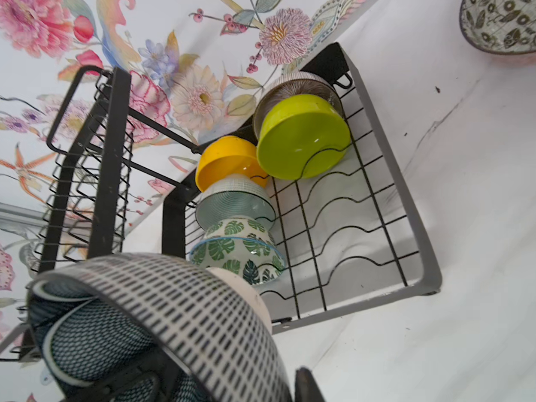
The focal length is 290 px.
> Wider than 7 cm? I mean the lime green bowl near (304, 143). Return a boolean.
true
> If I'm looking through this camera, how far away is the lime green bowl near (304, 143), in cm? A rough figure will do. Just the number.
38
